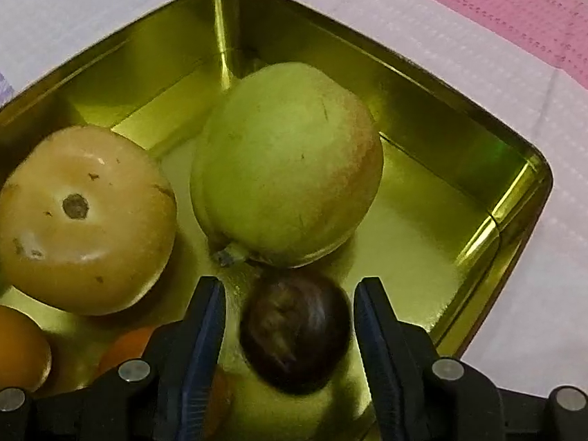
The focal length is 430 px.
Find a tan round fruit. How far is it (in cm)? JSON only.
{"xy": [84, 214], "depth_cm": 12.6}
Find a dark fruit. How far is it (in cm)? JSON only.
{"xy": [296, 321], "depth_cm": 12.7}
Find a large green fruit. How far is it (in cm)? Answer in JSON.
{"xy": [288, 156], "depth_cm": 12.0}
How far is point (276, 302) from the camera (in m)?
0.131
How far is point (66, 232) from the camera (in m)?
0.120
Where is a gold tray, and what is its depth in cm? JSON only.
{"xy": [449, 221], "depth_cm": 17.1}
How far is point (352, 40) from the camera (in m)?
0.169
